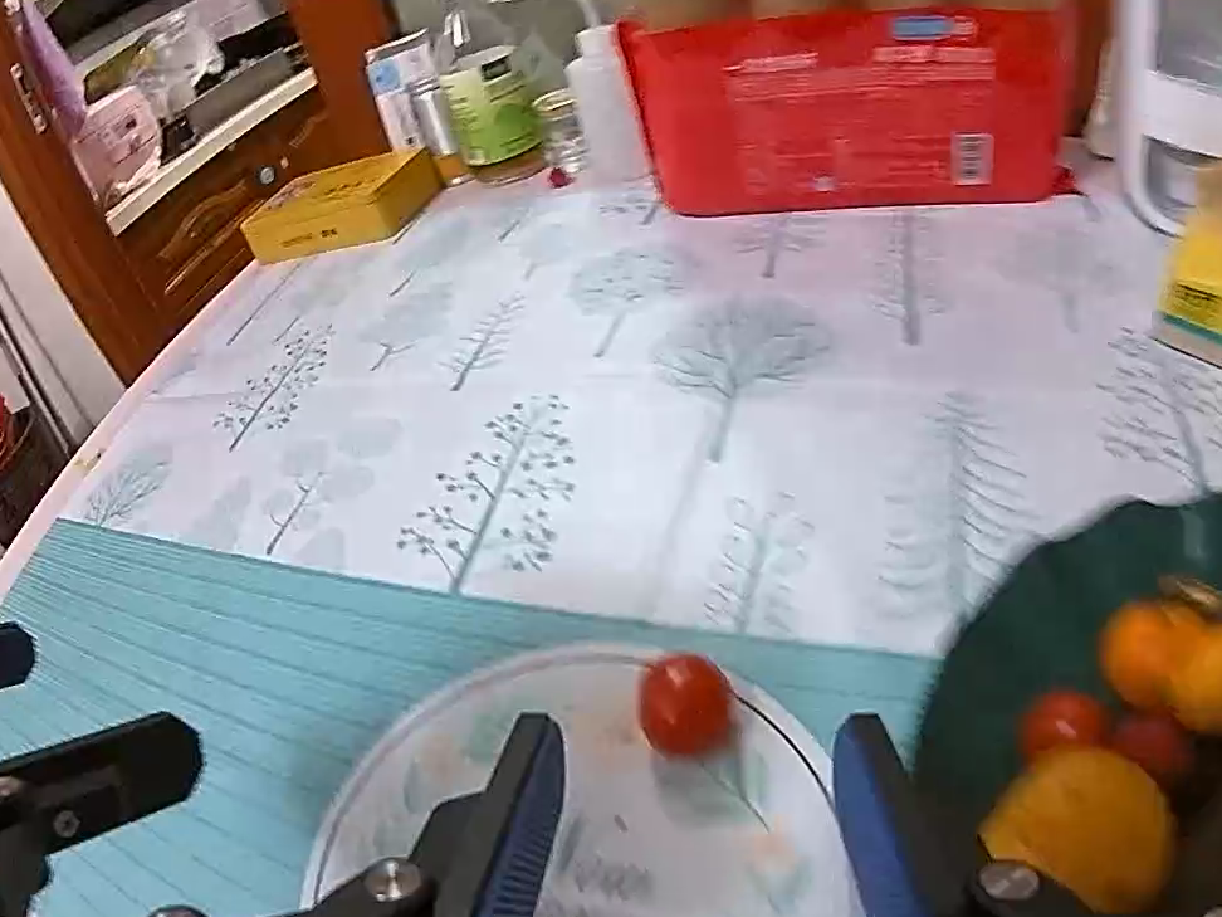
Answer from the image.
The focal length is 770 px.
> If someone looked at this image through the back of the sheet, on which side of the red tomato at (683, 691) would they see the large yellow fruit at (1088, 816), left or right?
left
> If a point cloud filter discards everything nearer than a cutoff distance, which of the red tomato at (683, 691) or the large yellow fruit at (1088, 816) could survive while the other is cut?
the red tomato
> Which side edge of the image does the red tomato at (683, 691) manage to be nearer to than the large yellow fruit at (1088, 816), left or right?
left
